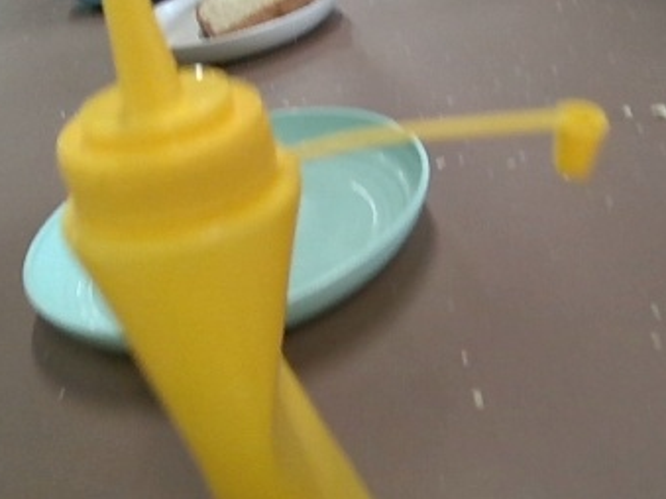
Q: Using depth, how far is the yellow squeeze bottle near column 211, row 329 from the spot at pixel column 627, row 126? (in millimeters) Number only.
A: 324
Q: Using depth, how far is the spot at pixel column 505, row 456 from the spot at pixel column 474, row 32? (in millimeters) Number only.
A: 408
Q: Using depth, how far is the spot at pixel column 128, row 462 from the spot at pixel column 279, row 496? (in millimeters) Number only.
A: 122
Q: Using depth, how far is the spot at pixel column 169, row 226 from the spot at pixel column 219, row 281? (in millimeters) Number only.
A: 14
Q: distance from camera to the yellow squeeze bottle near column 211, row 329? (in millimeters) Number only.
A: 143
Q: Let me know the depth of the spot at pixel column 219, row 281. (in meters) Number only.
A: 0.138
